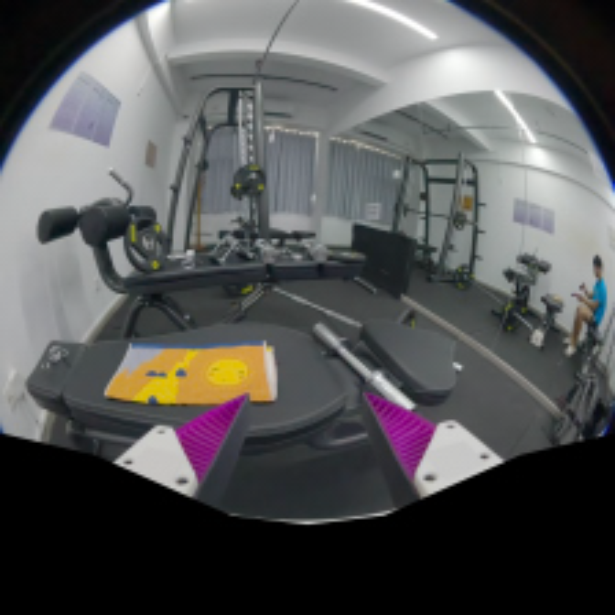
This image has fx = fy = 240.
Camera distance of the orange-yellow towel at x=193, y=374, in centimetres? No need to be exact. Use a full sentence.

From where the picture was taken, the orange-yellow towel at x=193, y=374 is about 43 cm away.

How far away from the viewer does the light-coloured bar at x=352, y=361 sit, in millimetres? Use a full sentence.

The light-coloured bar at x=352, y=361 sits 622 mm from the camera.

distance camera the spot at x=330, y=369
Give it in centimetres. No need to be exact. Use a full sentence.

The camera is separated from the spot at x=330, y=369 by 54 cm.

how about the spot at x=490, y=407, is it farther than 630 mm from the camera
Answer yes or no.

yes

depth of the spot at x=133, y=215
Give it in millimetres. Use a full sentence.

The depth of the spot at x=133, y=215 is 765 mm.

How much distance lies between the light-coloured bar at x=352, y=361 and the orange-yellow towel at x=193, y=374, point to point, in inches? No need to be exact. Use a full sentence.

The distance from the light-coloured bar at x=352, y=361 to the orange-yellow towel at x=193, y=374 is 16 in.

